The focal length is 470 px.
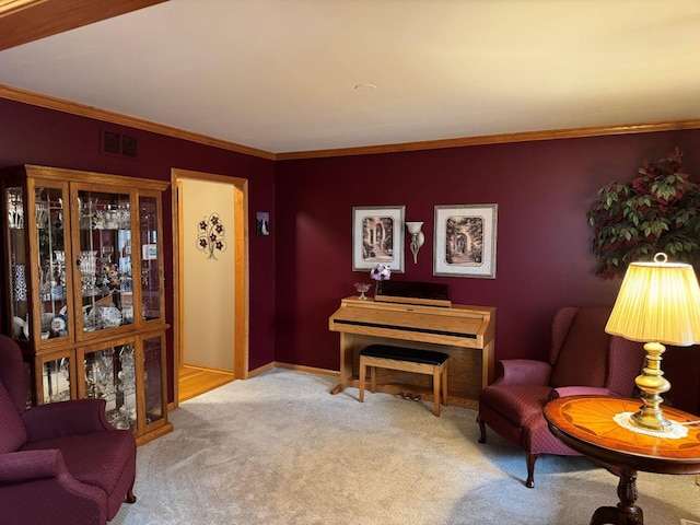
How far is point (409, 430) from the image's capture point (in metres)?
3.62

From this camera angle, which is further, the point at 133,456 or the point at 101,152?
the point at 101,152

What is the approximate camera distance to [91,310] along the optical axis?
10.2ft

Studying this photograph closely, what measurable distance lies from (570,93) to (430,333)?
6.64 feet

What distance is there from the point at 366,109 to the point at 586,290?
7.49 ft

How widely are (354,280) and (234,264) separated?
1.26 m

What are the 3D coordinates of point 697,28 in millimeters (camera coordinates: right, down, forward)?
(1407, -946, 1911)

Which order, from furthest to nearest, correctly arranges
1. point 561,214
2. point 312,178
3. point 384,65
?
point 312,178
point 561,214
point 384,65

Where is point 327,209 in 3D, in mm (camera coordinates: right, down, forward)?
(-232, -549, 4887)

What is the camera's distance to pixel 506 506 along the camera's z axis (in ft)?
8.54

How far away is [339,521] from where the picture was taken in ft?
8.07

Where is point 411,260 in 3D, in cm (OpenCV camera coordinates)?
(59, -2, 451)

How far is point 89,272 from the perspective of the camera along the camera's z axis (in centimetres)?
309

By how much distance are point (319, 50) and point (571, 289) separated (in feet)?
9.39

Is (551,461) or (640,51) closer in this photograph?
(640,51)

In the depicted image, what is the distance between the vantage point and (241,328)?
481 centimetres

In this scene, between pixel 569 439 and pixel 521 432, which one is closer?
pixel 569 439

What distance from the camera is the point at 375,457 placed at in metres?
3.16

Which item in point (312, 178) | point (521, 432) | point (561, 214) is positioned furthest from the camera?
point (312, 178)

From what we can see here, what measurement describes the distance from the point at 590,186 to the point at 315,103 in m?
2.30

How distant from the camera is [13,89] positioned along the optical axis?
9.18ft

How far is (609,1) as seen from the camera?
1677mm

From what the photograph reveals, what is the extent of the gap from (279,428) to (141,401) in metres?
1.01
